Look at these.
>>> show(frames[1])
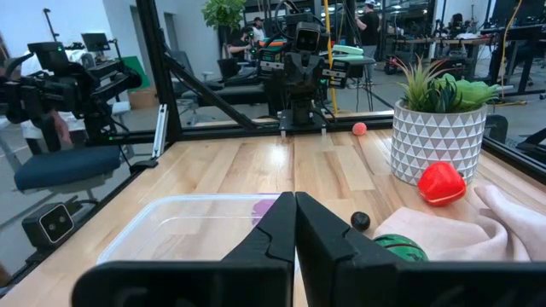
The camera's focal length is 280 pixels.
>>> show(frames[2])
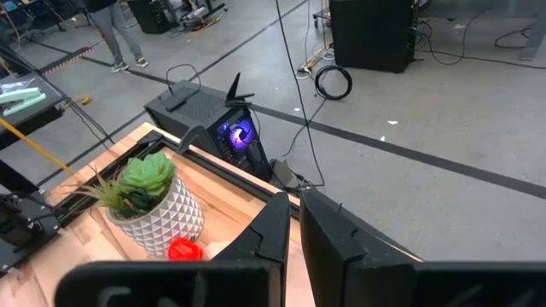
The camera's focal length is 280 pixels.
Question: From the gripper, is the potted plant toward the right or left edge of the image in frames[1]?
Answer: Right.

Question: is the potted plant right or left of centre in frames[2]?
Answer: Left.

